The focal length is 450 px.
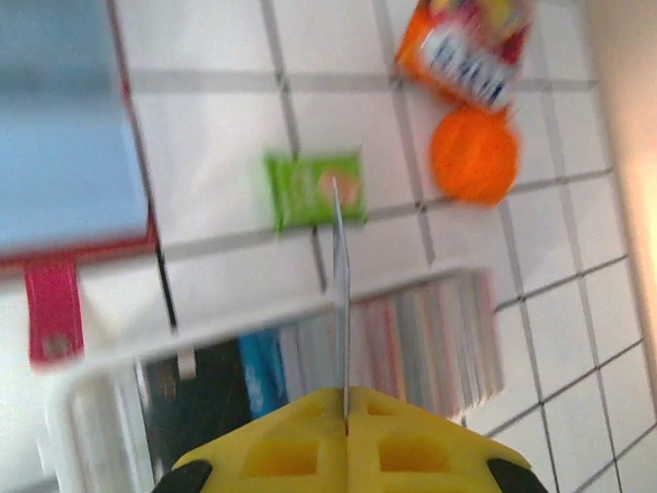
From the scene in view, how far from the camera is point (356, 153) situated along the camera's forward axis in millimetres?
310

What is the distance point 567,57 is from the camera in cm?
47.7

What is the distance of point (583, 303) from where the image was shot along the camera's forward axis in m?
0.452

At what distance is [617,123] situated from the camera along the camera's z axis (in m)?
0.514

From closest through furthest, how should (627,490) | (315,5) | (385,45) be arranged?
(315,5) < (385,45) < (627,490)

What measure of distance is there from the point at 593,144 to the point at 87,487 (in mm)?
547

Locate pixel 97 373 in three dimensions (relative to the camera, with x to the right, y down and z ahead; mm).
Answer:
(-119, 65, 229)

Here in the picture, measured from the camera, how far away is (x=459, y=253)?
1.206 feet

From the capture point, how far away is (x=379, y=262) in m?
0.326

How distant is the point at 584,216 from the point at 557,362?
160mm

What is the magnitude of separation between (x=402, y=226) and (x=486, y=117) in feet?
0.330

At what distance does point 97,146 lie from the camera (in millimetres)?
229

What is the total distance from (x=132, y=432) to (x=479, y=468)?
225 millimetres

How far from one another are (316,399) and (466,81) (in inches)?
12.49

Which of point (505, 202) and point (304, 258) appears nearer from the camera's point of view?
point (304, 258)

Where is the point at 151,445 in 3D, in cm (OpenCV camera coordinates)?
(-9.5, 10.6, 23.7)

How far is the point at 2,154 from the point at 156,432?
0.158 m

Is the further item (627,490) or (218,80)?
(627,490)

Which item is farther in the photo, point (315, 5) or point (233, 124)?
point (315, 5)

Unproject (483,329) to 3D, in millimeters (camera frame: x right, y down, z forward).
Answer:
(104, 55, 296)

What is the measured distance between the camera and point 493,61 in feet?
1.149

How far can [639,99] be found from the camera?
492mm

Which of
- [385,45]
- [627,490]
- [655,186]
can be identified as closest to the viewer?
[385,45]
